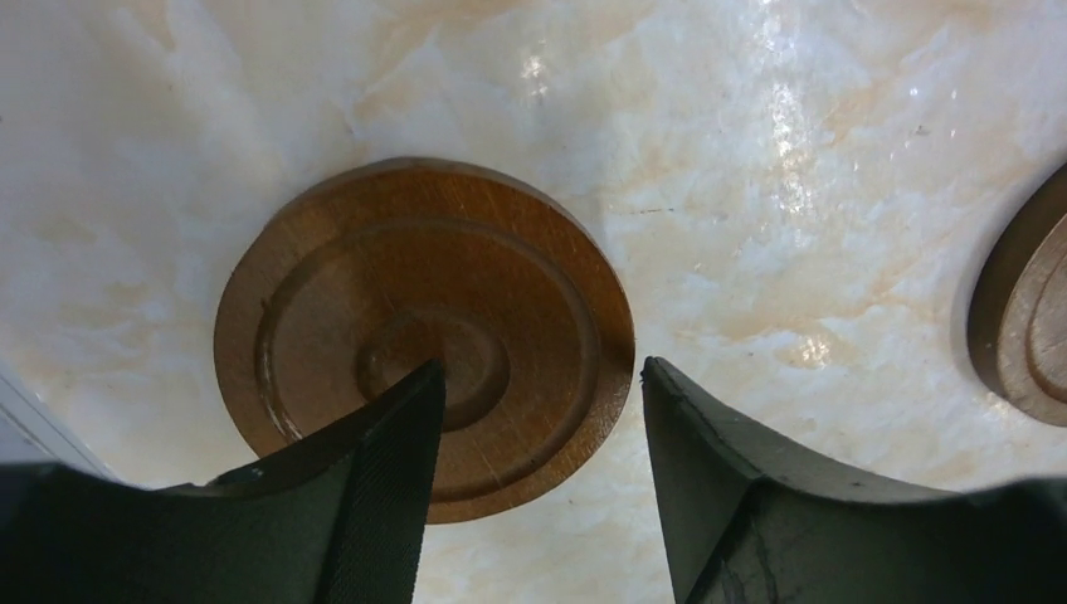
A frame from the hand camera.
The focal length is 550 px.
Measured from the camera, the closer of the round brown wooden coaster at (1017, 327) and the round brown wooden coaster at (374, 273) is the round brown wooden coaster at (374, 273).
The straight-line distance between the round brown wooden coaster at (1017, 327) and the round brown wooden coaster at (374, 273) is 19.0 centimeters.
